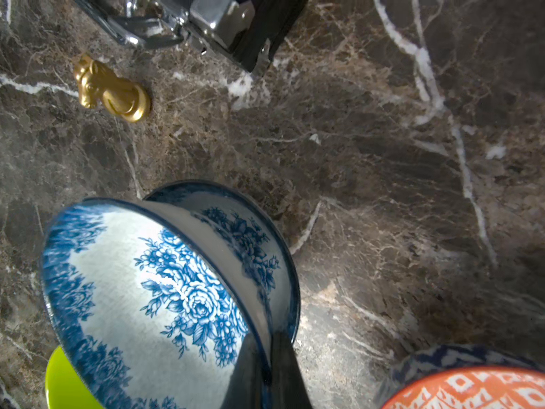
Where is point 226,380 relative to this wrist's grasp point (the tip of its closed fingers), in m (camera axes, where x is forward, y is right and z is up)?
(0.032, -0.023, -0.039)

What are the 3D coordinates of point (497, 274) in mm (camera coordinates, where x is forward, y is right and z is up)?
(140, 133, -39)

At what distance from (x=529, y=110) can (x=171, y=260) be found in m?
0.216

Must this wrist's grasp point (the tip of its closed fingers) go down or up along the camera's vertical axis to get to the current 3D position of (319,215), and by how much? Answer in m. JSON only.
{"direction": "up", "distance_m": 0.046}

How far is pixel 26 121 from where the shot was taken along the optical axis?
227 mm

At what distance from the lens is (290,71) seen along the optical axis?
15.9 centimetres

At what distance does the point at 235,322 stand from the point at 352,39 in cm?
17.7

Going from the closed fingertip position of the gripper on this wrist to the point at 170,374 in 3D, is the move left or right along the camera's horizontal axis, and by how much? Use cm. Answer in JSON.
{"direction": "left", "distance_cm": 5.7}

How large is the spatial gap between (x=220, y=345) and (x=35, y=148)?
0.267 meters

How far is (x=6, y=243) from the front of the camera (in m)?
0.253

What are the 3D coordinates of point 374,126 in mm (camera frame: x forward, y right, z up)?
(150, 64, 46)

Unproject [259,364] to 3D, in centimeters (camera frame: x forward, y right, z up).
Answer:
(7.4, -0.4, -4.9)

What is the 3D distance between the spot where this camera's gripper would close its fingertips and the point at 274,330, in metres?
0.008

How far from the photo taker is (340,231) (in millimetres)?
160

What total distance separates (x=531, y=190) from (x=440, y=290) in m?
0.071

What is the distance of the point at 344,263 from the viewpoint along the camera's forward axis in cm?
16.1

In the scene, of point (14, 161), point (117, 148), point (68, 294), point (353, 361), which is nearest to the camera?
point (68, 294)

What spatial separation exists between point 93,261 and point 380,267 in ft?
0.570

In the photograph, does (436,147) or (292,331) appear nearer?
(292,331)

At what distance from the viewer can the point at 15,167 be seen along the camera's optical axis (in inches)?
9.35

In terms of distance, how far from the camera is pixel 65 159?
8.59 inches

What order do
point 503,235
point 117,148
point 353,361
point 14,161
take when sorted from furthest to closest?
point 14,161
point 117,148
point 353,361
point 503,235

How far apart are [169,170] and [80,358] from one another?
128 millimetres

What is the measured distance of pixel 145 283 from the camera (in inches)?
5.50

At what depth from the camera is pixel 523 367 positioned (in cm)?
9.4

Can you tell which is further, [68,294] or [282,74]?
[282,74]
